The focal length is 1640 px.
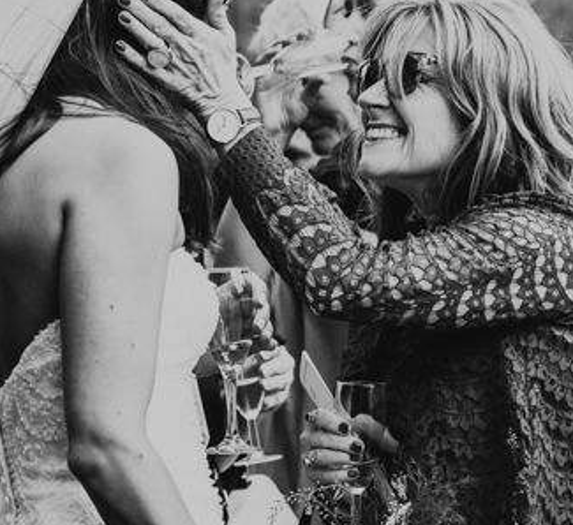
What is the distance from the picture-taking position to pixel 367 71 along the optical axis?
3219 mm

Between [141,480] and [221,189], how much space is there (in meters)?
0.95

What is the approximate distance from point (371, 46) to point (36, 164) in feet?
3.14

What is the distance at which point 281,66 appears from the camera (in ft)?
13.9

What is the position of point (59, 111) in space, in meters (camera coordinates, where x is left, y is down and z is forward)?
(0.35, -0.23, 2.57)

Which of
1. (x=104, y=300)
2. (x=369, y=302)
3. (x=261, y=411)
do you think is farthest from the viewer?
(x=261, y=411)

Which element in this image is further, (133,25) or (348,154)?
(348,154)

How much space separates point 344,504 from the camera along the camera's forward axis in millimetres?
2919

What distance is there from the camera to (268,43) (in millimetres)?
4709

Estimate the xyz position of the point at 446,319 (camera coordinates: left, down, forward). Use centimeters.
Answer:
(-29, 10, 291)

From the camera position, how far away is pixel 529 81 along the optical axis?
312cm

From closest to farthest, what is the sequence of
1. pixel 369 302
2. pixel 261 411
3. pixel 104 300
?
1. pixel 104 300
2. pixel 369 302
3. pixel 261 411

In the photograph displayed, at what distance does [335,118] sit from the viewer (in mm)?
4463

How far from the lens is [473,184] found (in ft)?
10.2

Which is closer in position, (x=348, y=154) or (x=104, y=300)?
(x=104, y=300)

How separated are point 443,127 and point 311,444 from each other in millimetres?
648

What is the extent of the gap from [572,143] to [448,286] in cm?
47

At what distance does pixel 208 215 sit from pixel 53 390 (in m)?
0.46

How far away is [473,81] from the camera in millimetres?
3095

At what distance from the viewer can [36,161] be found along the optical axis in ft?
8.14

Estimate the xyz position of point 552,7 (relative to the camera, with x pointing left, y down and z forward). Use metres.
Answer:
(-4.57, -4.38, 27.81)

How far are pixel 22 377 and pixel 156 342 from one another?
254 millimetres

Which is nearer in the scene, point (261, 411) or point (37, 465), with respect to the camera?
point (37, 465)
